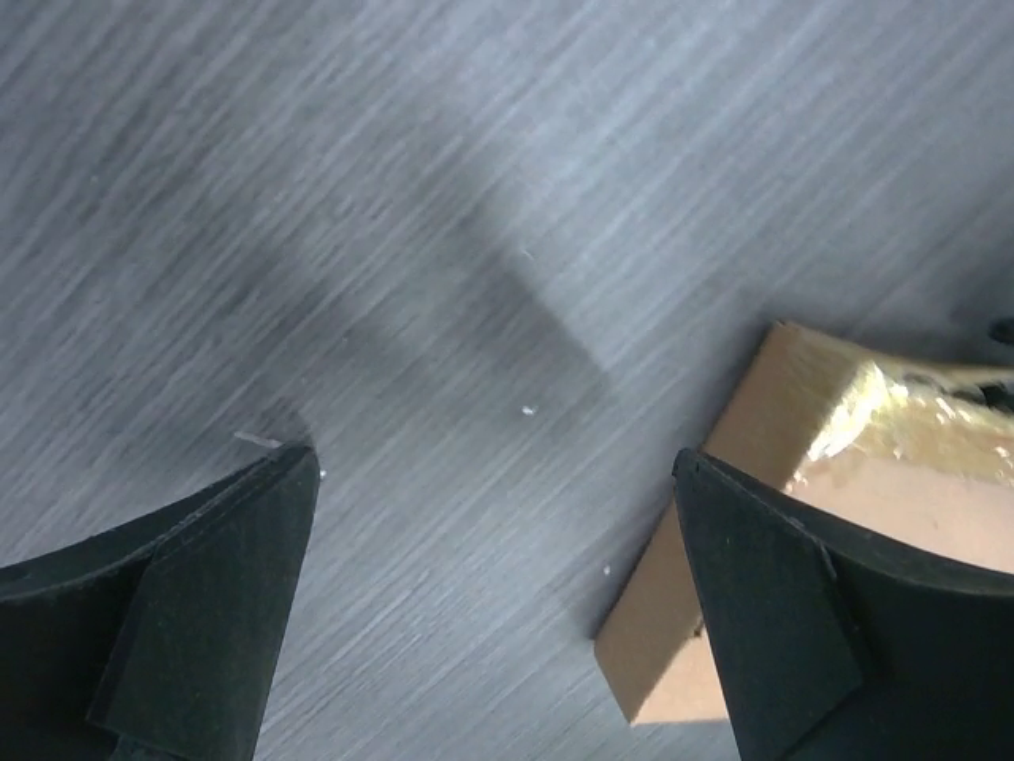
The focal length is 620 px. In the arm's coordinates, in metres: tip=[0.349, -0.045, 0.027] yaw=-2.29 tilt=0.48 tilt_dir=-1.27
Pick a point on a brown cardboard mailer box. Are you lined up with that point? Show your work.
Brown cardboard mailer box: pixel (895, 444)
Going straight down, the gripper lands at: (478, 426)
Offset right in the picture: about 0.109 m
Offset up in the picture: about -0.007 m
Picture right, in the arm's axes = (cos(yaw), sin(yaw)) = (cos(-2.29), sin(-2.29)) = (-0.659, -0.752)
Picture up, in the arm's axes = (-sin(yaw), cos(yaw)) = (0.752, -0.659)
Move = offset right * picture right + offset up * picture up = 0.109 * (-0.659, -0.752) + (-0.007) * (0.752, -0.659) = (-0.077, -0.077) m
Target = tip + move = (0.349, -0.045) + (-0.077, -0.077) = (0.272, -0.122) m
Distance to move = sqrt((-0.077)^2 + (-0.077)^2) = 0.109 m
Lined up (within 0.02 m)? 0.109 >= 0.02, so no
